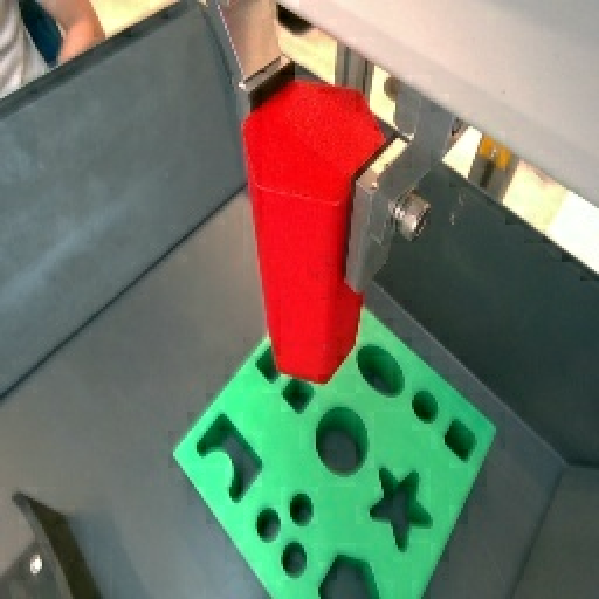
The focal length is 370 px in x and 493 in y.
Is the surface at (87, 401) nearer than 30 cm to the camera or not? No.
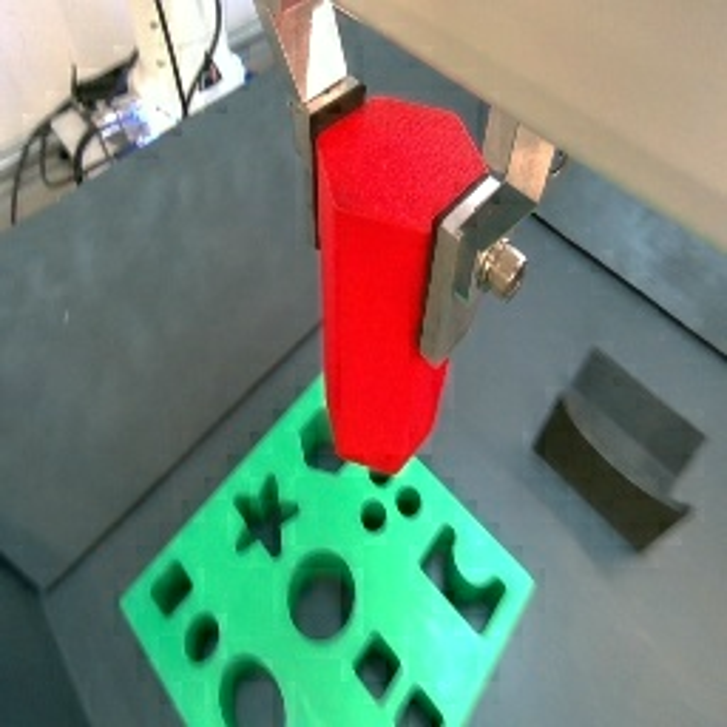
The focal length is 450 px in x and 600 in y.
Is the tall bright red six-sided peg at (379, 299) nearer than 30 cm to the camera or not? Yes.
